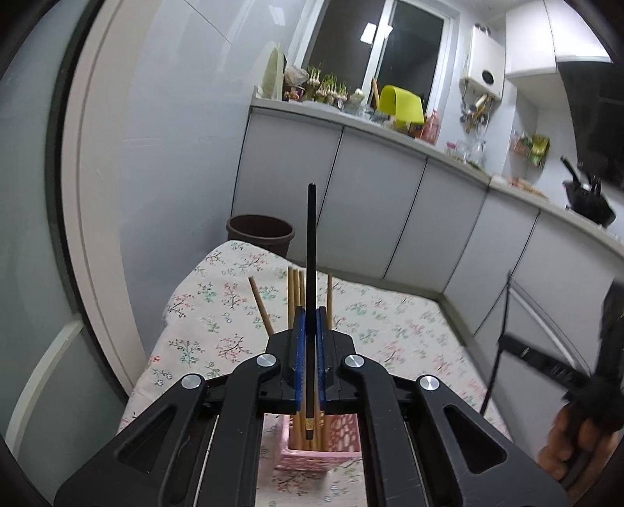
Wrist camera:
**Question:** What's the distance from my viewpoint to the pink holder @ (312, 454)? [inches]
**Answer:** 6.0 inches.

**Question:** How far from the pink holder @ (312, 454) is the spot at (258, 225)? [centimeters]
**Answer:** 89.8 centimeters.

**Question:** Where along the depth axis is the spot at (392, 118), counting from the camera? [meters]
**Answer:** 1.290 meters.

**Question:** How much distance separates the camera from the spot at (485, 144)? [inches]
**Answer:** 49.0 inches.

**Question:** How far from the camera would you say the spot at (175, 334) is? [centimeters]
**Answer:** 29.8 centimeters.

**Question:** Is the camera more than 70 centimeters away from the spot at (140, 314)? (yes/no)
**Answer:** No.

